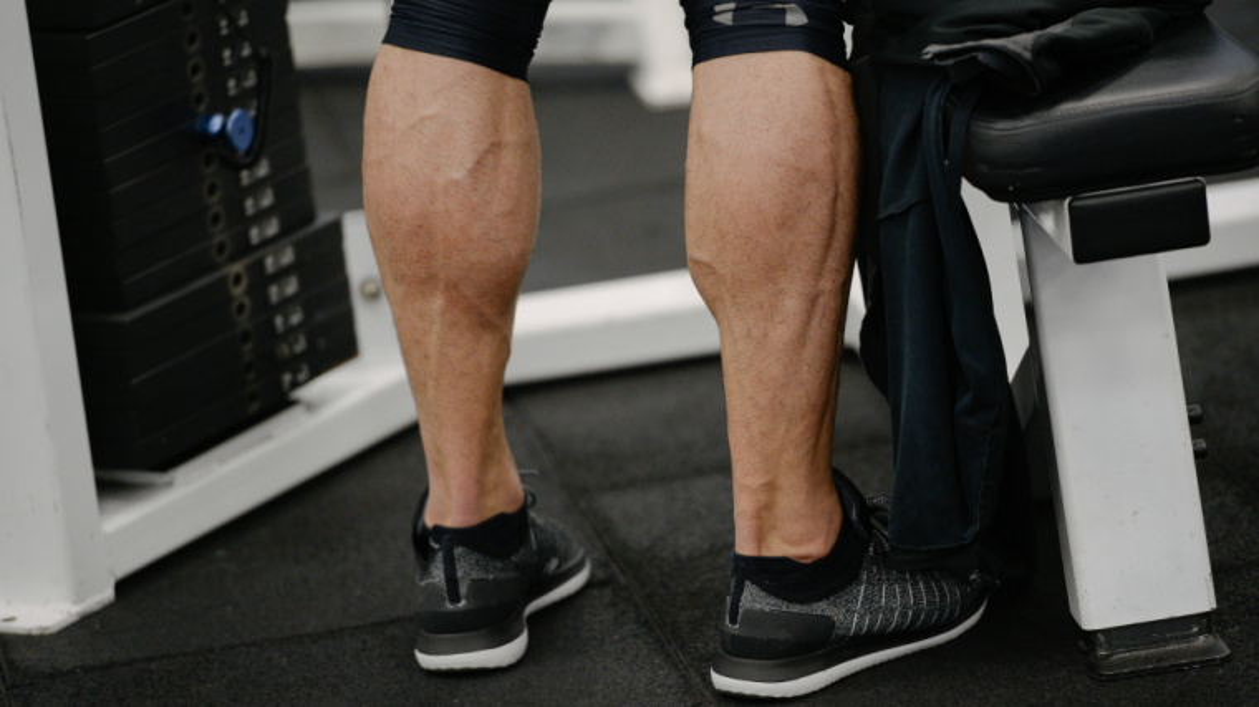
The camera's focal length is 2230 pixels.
- The black weight plate at (209,373) to the black rubber foot at (1155,648), how far?
[a] 0.32 metres [b] 0.51 metres [c] 0.82 metres [d] 0.20 metres
- c
- Depth reading at the white rubber sole at (839,669)?
[a] 2.97 metres [b] 0.82 metres [c] 0.43 metres [d] 1.56 metres
- d
- Of the bench support leg at (1122,461) and pixel (383,373), which is a longer way from the camera?
[a] pixel (383,373) [b] the bench support leg at (1122,461)
- a
- How far apart, point to point, are pixel (383,373) and the bench support leg at (1122,461)?
[a] 2.02 metres [b] 1.30 metres [c] 0.84 metres
- c
- Say the depth of the black rubber foot.
[a] 1.54 metres [b] 0.82 metres [c] 0.43 metres
- a
- Of the black athletic shoe at (842,616) and the black weight plate at (209,373), which one is farther from the camera?
[a] the black athletic shoe [b] the black weight plate
- b
